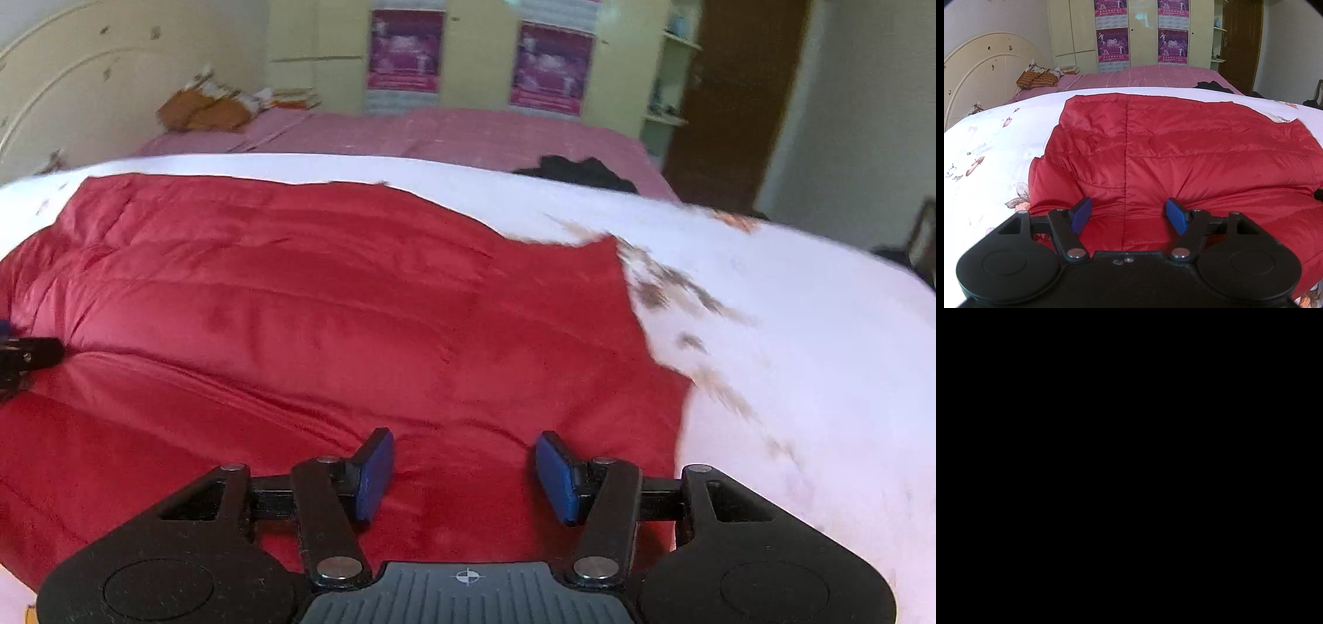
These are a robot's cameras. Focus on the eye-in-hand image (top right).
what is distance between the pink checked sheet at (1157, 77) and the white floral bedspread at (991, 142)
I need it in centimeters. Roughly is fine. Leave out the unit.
131

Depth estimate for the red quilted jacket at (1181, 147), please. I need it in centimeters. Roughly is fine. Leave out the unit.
18

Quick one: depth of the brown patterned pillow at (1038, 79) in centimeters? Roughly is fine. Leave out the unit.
129

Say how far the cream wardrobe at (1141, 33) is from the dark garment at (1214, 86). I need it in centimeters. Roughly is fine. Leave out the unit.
142

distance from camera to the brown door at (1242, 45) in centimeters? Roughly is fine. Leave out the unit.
198

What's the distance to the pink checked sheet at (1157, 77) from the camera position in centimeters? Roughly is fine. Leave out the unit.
130

